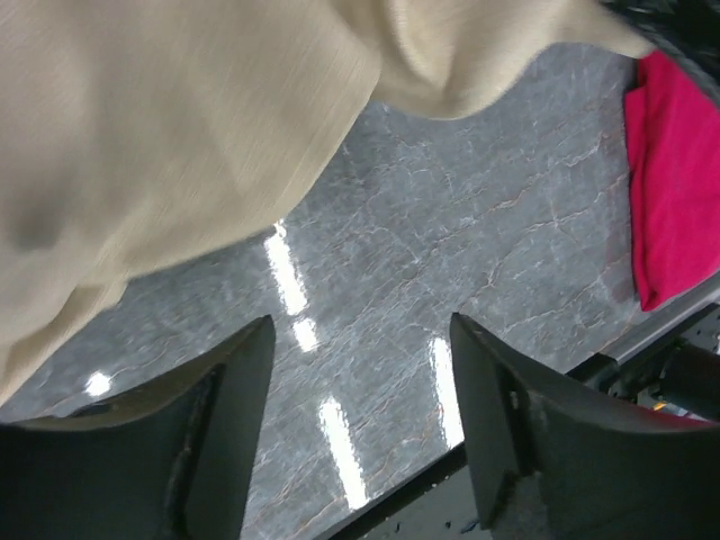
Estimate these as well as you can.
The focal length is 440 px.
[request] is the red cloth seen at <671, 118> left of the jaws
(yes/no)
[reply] no
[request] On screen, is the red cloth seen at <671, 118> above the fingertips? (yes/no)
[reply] yes
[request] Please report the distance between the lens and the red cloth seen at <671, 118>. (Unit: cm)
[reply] about 30.7 centimeters
